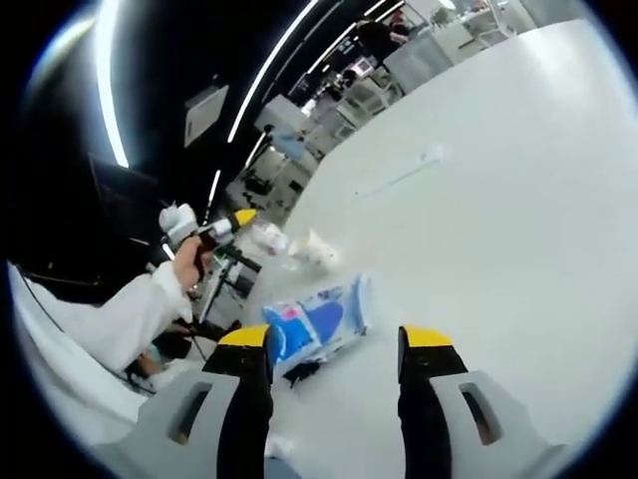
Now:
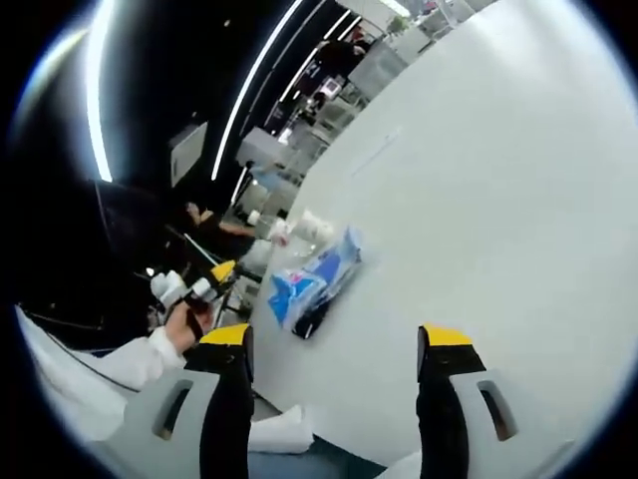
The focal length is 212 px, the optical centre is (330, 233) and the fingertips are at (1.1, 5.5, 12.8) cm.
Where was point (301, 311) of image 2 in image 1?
[291, 366]
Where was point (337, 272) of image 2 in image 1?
[336, 332]
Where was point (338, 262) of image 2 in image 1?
[339, 318]
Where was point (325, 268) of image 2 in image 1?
[323, 318]
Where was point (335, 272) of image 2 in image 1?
[334, 331]
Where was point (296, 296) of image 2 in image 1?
[284, 358]
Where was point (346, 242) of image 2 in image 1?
[353, 298]
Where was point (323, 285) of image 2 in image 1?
[317, 347]
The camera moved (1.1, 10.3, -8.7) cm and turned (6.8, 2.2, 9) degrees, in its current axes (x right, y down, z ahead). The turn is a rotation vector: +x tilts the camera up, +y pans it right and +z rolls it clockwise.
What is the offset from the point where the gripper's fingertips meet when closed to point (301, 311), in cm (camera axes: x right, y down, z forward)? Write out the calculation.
Match in image 1: (291, 366)
Lens distortion: too large to triangulate
Estimated depth ≈ 30.5 cm
Right of the camera ≈ -4.4 cm
Down from the camera ≈ 11.9 cm
From the fingertips = (right, down, depth) − fingertips = (-4.4, 11.9, 30.5) − (1.1, 5.5, 12.8) = (-5.5, 6.4, 17.7) cm
Between the fingers? no
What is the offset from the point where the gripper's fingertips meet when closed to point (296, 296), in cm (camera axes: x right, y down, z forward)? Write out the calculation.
Match in image 1: (284, 358)
Lens distortion: too large to triangulate
Estimated depth ≈ 29.9 cm
Right of the camera ≈ -5.1 cm
Down from the camera ≈ 9.3 cm
From the fingertips = (right, down, depth) − fingertips = (-5.1, 9.3, 29.9) − (1.1, 5.5, 12.8) = (-6.2, 3.8, 17.1) cm
Between the fingers? no
